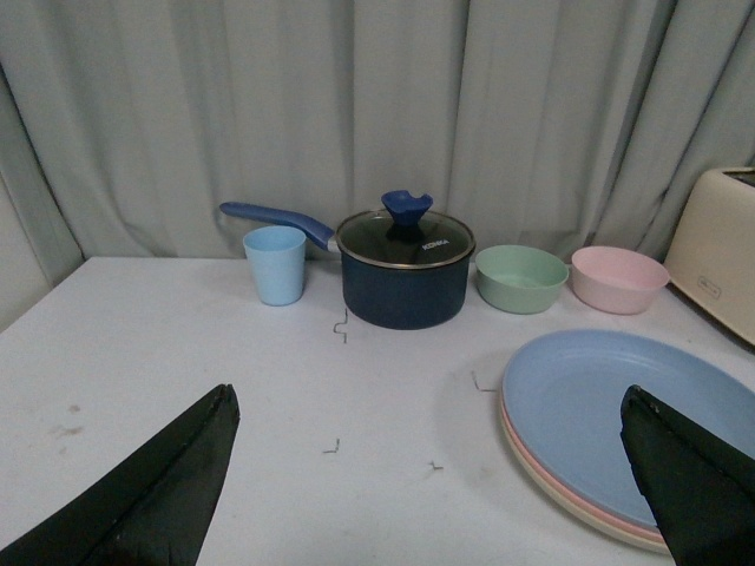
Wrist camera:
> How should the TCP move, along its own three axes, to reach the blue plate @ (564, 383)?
right 7.0 in, down 9.7 in, forward 11.1 in
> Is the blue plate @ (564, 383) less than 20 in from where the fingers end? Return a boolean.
true
